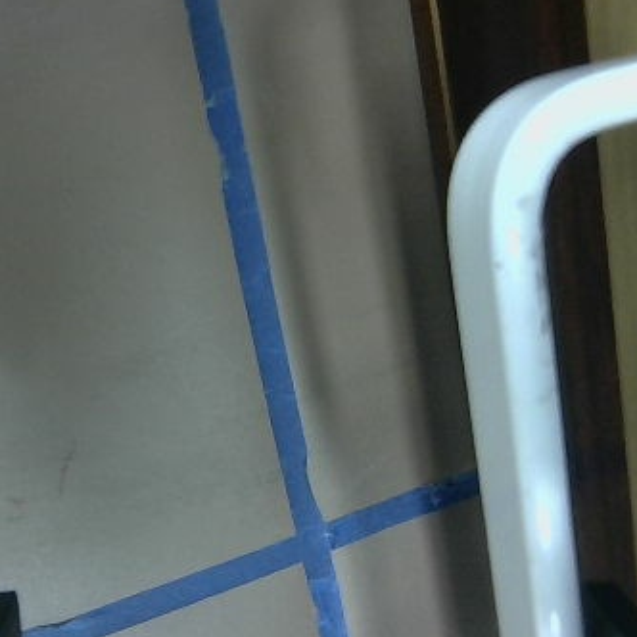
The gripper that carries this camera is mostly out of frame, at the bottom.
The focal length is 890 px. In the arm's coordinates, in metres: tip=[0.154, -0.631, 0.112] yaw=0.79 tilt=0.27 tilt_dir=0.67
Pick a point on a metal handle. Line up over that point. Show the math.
Metal handle: pixel (520, 401)
Spot straight below the gripper: (158, 425)
Offset right in the image ≈ 0.035 m
Offset up in the image ≈ 0.039 m
Image right, in the arm's axes = (cos(yaw), sin(yaw)) = (cos(0.79), sin(0.79)) = (0.704, 0.710)
Image up, in the arm's axes = (-sin(yaw), cos(yaw)) = (-0.710, 0.704)
Move = offset right × image right + offset up × image up = 0.035 × (0.704, 0.710) + 0.039 × (-0.710, 0.704) = (-0.003, 0.052) m
New position = tip + move = (0.154, -0.631) + (-0.003, 0.052) = (0.151, -0.579) m
Distance to move = √((-0.003)² + 0.052²) = 0.052 m
Lined up to begin with (within 0.02 m)? 0.052 ≥ 0.02, so no
